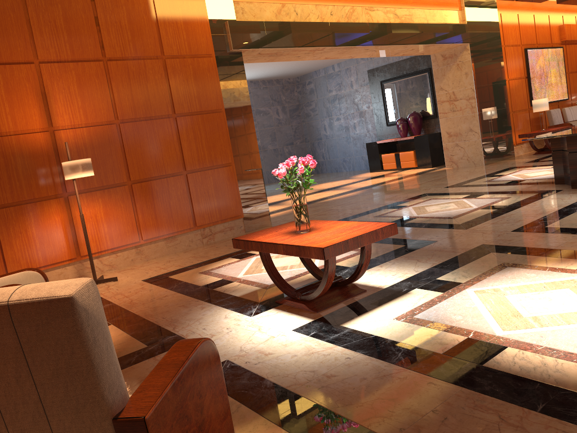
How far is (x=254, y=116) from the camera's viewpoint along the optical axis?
54.6 ft

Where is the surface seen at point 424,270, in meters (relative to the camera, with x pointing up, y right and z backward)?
(-0.62, 1.13, -4.17)

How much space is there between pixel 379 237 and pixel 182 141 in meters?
4.19

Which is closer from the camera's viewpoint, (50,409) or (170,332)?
(50,409)

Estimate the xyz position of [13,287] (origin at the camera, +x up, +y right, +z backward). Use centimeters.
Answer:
(-25, -76, -138)

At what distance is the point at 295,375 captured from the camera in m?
2.69

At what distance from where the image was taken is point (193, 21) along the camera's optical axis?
7109 millimetres

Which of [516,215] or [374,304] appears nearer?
[374,304]

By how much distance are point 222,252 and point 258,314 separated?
272 cm

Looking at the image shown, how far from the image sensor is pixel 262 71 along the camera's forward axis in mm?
14918

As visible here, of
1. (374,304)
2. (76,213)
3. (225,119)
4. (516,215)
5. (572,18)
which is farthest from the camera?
(572,18)

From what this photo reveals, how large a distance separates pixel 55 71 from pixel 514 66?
10.6 m

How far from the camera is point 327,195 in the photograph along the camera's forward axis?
1062 centimetres

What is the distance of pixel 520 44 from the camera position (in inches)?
491

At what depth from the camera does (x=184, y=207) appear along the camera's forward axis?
6982mm

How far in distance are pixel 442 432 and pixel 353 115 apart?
1429 cm

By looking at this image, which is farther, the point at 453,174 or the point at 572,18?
the point at 572,18

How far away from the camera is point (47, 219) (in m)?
5.93

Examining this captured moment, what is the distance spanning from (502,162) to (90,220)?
354 inches

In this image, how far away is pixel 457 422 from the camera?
2.04 metres

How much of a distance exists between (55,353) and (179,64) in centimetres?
613

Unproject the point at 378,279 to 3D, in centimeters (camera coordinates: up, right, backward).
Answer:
(-69, 74, -414)

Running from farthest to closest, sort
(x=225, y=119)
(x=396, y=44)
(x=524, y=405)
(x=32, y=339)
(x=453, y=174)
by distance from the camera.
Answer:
(x=453, y=174) → (x=396, y=44) → (x=225, y=119) → (x=524, y=405) → (x=32, y=339)
